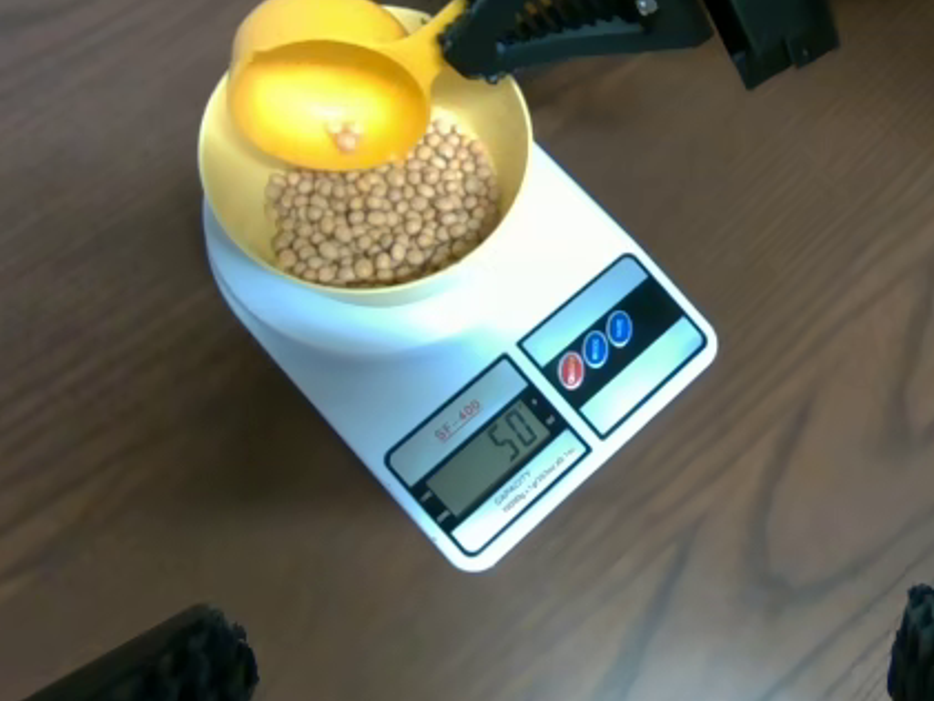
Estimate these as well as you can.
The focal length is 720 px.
Query: Work out how the tool tip must move in its own frame to touch the beans at pixel (x=387, y=214).
A: right by 2.9 in, then up by 0.4 in, then forward by 8.5 in
B: left by 2.9 in, then up by 0.4 in, then forward by 8.5 in
Result: B: left by 2.9 in, then up by 0.4 in, then forward by 8.5 in
Query: How distant is the scale at pixel (x=591, y=225) from the gripper fingertips?
A: 6.3 in
B: 3.9 in
C: 10.1 in
Result: C: 10.1 in
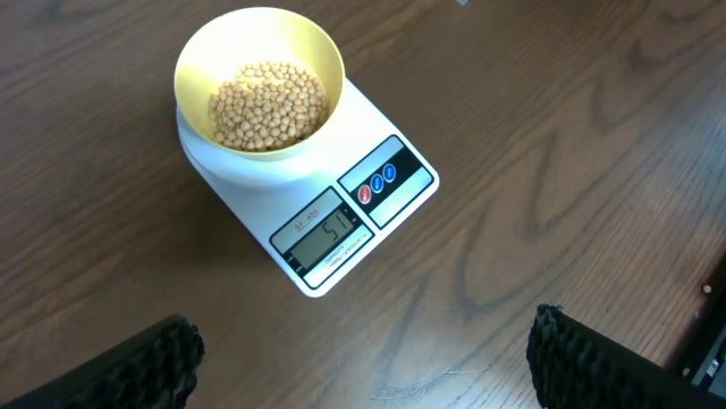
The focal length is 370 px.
Query: Work out how the tool tip must move in its own frame to touch the beans at pixel (x=269, y=107).
A: left by 3.1 in, then up by 0.5 in, then forward by 9.0 in
B: right by 3.1 in, then up by 0.5 in, then forward by 9.0 in
Result: A: left by 3.1 in, then up by 0.5 in, then forward by 9.0 in
Query: How distant is the scale at pixel (x=390, y=153) from the gripper fingertips?
A: 9.4 in
B: 5.7 in
Result: A: 9.4 in
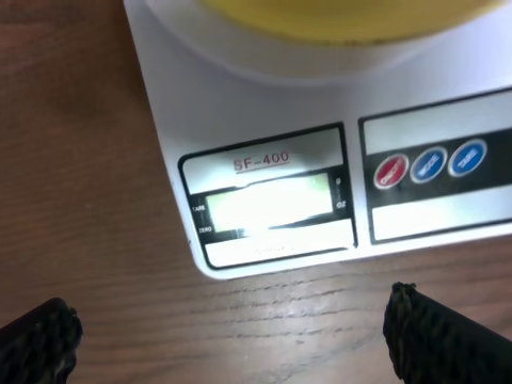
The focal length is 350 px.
Query: Work out how the tool tip must move in its own frame to touch the white rounded-rectangular digital scale at pixel (x=163, y=97).
A: right by 1.0 in, then up by 1.8 in, then forward by 2.7 in
B: left by 1.0 in, then up by 1.8 in, then forward by 2.7 in
C: left by 1.0 in, then down by 1.8 in, then forward by 2.7 in
D: right by 1.0 in, then down by 1.8 in, then forward by 2.7 in
Result: B: left by 1.0 in, then up by 1.8 in, then forward by 2.7 in
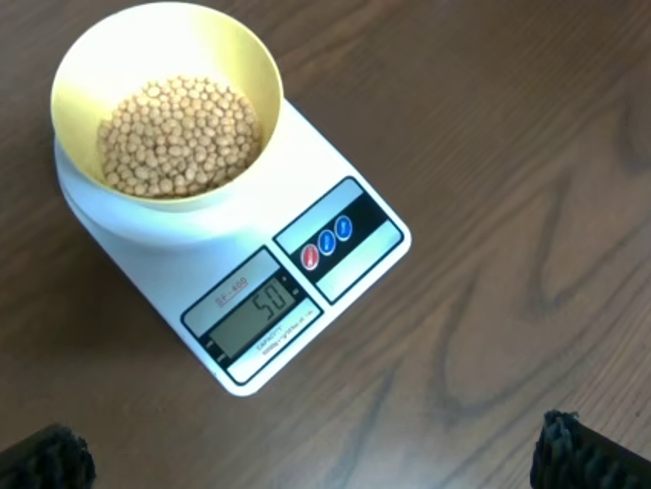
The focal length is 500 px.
Query: Work out how the tool tip must move in its own frame to touch the bowl at pixel (x=83, y=77).
A: left by 4.9 in, then up by 2.0 in, then forward by 8.5 in
B: right by 4.9 in, then up by 2.0 in, then forward by 8.5 in
C: left by 4.9 in, then down by 2.0 in, then forward by 8.5 in
D: right by 4.9 in, then down by 2.0 in, then forward by 8.5 in
Result: A: left by 4.9 in, then up by 2.0 in, then forward by 8.5 in
